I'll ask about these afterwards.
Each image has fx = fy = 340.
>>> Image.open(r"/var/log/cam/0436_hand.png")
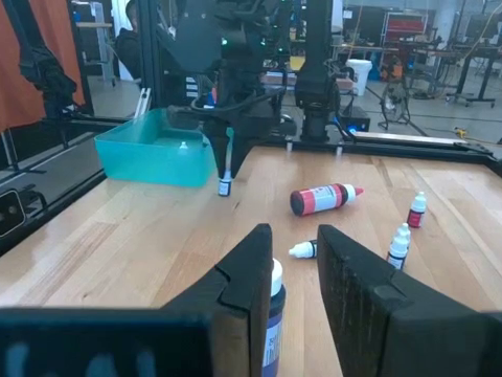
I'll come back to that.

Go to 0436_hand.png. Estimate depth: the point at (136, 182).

22.0 inches

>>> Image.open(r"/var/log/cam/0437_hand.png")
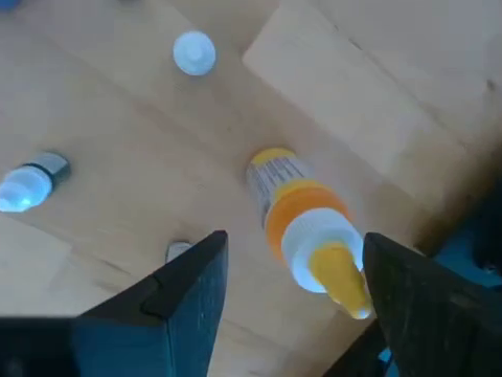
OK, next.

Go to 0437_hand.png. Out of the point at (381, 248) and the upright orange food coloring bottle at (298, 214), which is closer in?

the point at (381, 248)

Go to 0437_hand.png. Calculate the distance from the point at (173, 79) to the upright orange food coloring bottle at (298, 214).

4.0 inches

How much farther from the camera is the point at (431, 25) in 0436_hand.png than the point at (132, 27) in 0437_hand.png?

140.0 inches

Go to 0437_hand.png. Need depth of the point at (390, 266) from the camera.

3.3 inches

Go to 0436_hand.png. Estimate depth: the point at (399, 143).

29.8 inches

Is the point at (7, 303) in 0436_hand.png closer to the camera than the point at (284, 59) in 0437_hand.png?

no

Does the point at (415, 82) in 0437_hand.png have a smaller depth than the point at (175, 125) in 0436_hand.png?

yes

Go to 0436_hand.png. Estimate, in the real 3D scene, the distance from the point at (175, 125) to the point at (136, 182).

6.2 inches

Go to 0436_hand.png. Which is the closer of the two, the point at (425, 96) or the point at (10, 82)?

the point at (10, 82)

